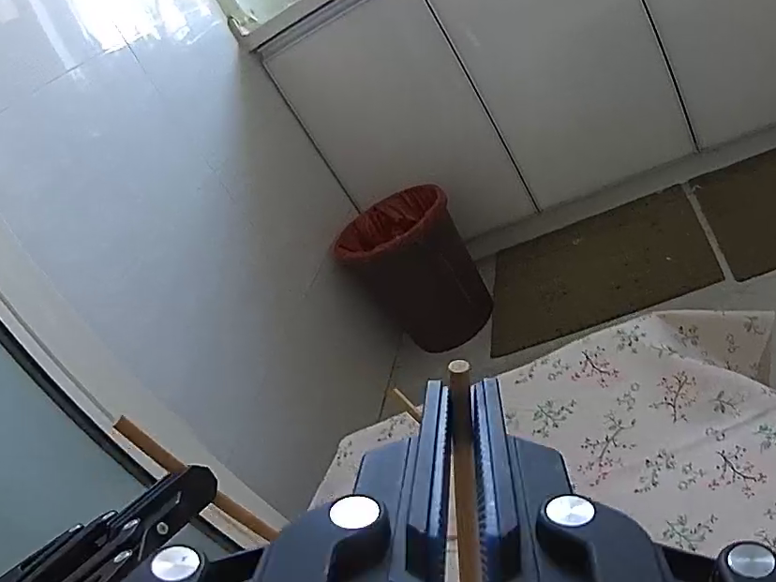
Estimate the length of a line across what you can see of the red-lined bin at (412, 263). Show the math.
True span ≈ 22.2 cm
Opposite edges: (372, 296), (468, 250)
Span in pixels = √((468 − 372)² + (296 − 250)²) = 106 px
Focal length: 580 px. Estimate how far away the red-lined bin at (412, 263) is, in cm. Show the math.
Distance = focal length × true span ÷ span in pixels = 580 × 22.2 ÷ 106 = 121.5 cm
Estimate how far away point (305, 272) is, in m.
1.132
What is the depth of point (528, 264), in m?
1.376
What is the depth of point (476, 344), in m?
1.240
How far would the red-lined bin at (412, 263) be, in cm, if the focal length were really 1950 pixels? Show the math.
Distance = focal length × true span ÷ span in pixels = 1950 × 22.2 ÷ 106 = 408.4 cm
